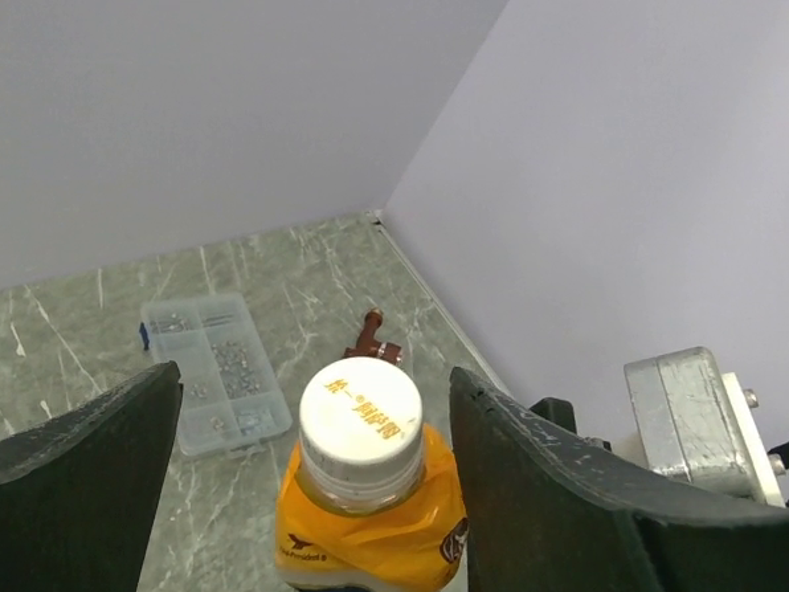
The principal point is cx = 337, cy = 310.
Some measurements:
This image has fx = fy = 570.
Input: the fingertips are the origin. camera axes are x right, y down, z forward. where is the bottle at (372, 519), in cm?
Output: 1.5, 3.6, -0.3
